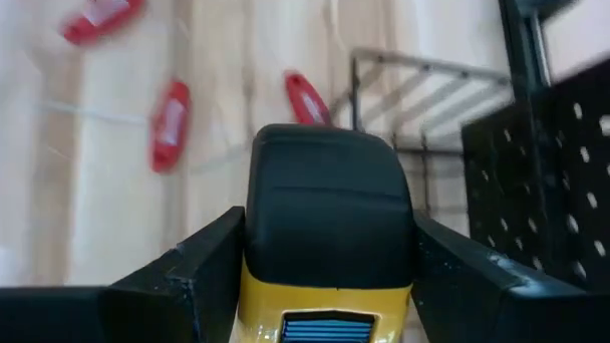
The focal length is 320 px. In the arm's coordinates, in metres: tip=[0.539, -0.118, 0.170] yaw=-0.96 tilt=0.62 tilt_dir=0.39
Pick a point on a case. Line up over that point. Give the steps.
Case: at (259, 236)
Where the gripper would land: (323, 223)
Gap right in the picture ≈ -0.023 m
Gap up in the picture ≈ -0.006 m
Picture right, in the arm's axes = (cos(yaw), sin(yaw)) = (cos(-0.96), sin(-0.96)) = (0.574, -0.819)
Picture up, in the arm's axes = (-sin(yaw), cos(yaw)) = (0.819, 0.574)
Move = gap right × picture right + gap up × picture up = -0.023 × (0.574, -0.819) + (-0.006) × (0.819, 0.574) = (-0.018, 0.015) m
Target = tip + move = (0.539, -0.118) + (-0.018, 0.015) = (0.521, -0.103) m
Distance to move = √((-0.018)² + 0.015²) = 0.023 m
Lined up already (within 0.02 m)? 0.023 ≥ 0.02, so no
